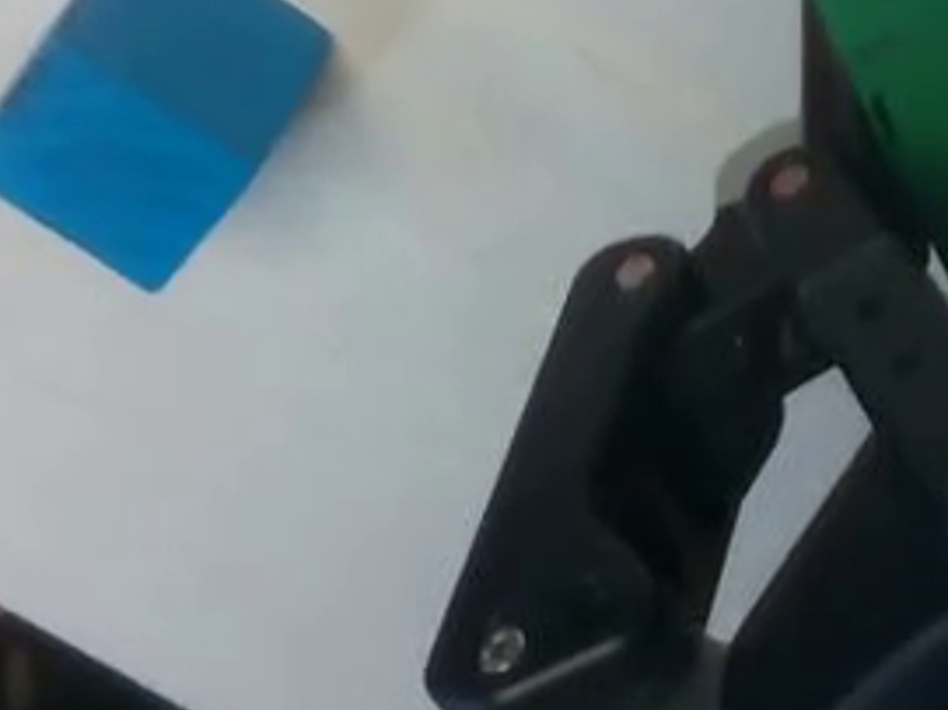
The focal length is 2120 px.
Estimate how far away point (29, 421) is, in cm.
57.7
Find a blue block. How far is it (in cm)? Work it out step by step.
Location: (169, 78)
Edge pixels: (50, 34), (255, 174)
Apparent size = sqrt((255 - 50)^2 + (174 - 34)^2) = 248 px
Physical size ≈ 4.8 cm
Distance = focal length * physical size / apparent size = 2120 * 4.8 / 248 = 41.0 cm
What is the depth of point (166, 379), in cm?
55.7
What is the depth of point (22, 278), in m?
0.541
